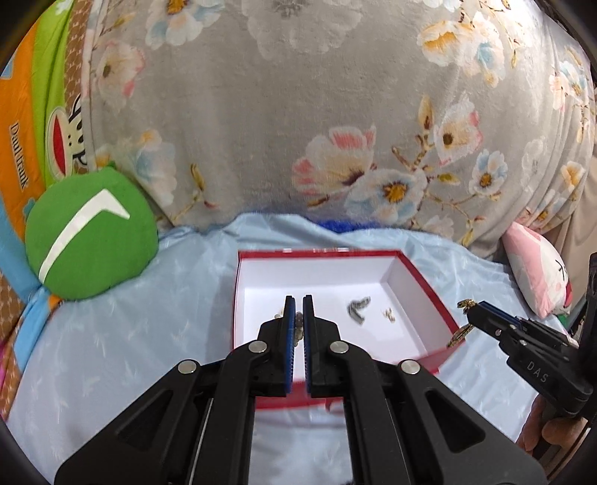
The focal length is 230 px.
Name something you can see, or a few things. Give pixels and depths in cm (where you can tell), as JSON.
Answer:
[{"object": "pink pillow", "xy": [534, 268]}, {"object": "grey floral blanket", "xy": [299, 112], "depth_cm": 39.5}, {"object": "green round cushion", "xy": [89, 232]}, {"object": "small gold earring", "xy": [389, 315], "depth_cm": 40.6}, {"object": "red box", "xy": [421, 278], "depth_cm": 38.0}, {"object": "cartoon-print cloth", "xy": [27, 141]}]

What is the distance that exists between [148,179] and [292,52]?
0.41 metres

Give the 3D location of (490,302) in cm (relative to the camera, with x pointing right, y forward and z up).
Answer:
(52.3, 44.5, -16.4)

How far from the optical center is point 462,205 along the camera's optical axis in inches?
21.54

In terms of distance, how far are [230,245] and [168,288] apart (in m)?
0.17

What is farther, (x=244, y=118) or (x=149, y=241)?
(x=149, y=241)

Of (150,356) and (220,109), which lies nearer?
(150,356)

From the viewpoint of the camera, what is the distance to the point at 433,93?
35.4cm

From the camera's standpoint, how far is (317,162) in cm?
47.4

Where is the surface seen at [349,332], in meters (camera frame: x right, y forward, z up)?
(0.089, 0.369, -0.157)

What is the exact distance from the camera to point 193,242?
1.662 ft

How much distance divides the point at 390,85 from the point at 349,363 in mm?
482

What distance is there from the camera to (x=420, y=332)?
36.0cm

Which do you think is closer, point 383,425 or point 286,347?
point 383,425

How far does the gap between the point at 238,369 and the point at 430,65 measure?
560 millimetres

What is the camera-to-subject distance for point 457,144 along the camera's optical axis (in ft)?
1.42

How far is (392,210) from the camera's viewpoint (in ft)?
1.87

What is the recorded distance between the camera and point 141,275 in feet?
1.35
